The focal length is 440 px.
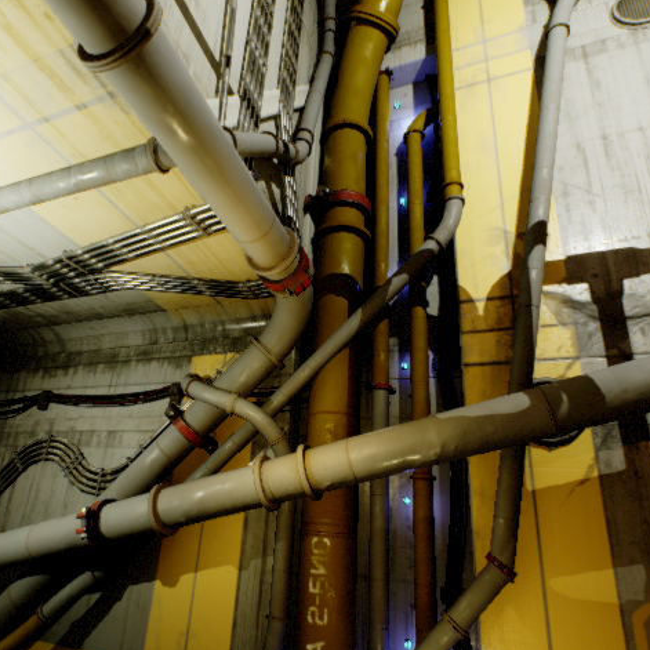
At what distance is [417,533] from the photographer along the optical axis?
5.23 meters

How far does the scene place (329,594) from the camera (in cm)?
493

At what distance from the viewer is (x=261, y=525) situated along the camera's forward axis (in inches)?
227

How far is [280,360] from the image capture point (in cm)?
625

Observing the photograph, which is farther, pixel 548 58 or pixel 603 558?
pixel 548 58

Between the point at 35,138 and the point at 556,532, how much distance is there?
6.72 meters

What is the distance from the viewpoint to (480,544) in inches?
195

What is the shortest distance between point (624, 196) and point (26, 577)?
31.8ft

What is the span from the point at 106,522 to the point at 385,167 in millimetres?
6919

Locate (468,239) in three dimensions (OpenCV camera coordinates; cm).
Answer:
(206, -120, 675)

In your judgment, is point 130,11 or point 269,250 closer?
point 130,11

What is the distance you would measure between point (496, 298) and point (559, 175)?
2081mm

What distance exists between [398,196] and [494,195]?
66.9 inches

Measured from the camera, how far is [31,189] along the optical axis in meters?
4.55

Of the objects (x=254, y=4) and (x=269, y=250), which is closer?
(x=269, y=250)

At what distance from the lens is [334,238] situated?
23.6ft

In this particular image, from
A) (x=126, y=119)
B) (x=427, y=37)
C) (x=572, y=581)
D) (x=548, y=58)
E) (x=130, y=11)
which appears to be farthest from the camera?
(x=427, y=37)

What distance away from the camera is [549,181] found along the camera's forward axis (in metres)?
6.20

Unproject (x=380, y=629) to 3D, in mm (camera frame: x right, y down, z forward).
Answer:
(637, 3565, 4868)

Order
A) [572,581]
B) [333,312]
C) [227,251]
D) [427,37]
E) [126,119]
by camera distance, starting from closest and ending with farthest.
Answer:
[126,119] → [572,581] → [227,251] → [333,312] → [427,37]

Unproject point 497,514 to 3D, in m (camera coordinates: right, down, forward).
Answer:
(1.84, 2.05, 4.71)

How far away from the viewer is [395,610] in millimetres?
5257

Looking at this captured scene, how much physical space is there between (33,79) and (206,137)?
1.58m
